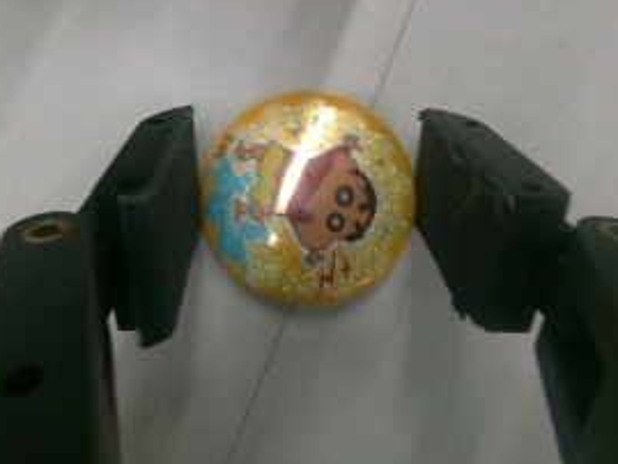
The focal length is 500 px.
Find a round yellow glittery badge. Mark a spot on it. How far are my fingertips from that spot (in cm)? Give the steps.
Where the fingertips would meet: at (295, 173), depth ≈ 10.8 cm
Round yellow glittery badge: at (309, 189), depth ≈ 10.0 cm
Ahead = object depth − fingertip depth = 10.0 − 10.8 = -0.8 cm
Right of the fingertips ≈ 0.2 cm
Down from the fingertips ≈ 0.3 cm
Total distance = √(ahead² + right² + down²) = √((-0.8)² + 0.2² + 0.3²) = 0.9 cm
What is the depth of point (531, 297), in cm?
7.6
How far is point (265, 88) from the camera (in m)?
0.110
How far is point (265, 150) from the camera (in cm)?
10.1
